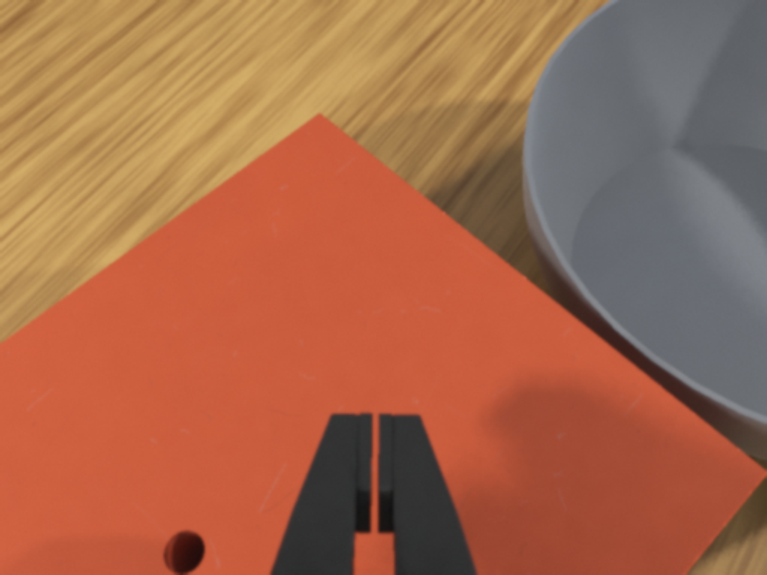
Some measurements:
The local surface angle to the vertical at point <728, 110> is 29°.
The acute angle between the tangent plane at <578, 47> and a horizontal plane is 86°.
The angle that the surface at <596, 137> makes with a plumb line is 28°.
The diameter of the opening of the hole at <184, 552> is 0.01 m.
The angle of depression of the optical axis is 61°.
